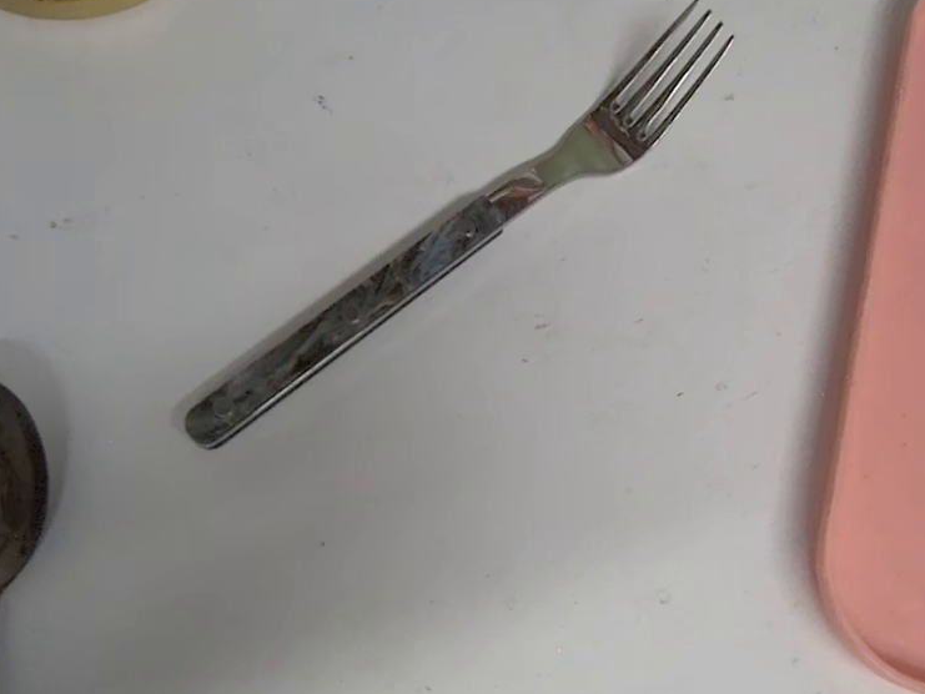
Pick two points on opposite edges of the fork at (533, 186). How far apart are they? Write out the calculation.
True size ≈ 23.6 cm
Edge pixels: (209, 447), (722, 34)
Apparent size = √((722 - 209)² + (447 - 34)²) = 659 px
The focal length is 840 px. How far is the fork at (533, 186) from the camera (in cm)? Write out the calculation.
Distance from the camera = focal length × true size / apparent size = 840 × 23.6 / 659 = 30.1 cm
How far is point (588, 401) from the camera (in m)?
0.268
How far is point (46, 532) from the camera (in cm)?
23.6
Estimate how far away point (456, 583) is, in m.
0.244
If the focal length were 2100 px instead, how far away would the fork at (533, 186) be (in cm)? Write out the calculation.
Distance from the camera = focal length × true size / apparent size = 2100 × 23.6 / 659 = 75.2 cm
